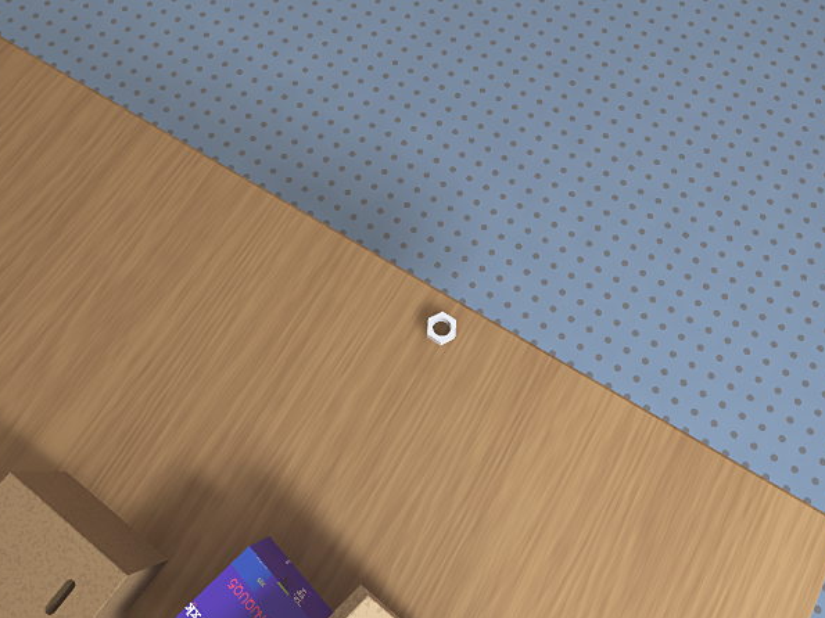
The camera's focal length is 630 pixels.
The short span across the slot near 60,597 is 0.2 inches.
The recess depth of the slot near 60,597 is 0.4 inches.
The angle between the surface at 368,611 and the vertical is 49°.
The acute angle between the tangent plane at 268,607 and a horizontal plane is 0°.
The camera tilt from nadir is 15°.
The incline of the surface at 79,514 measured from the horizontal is 90°.
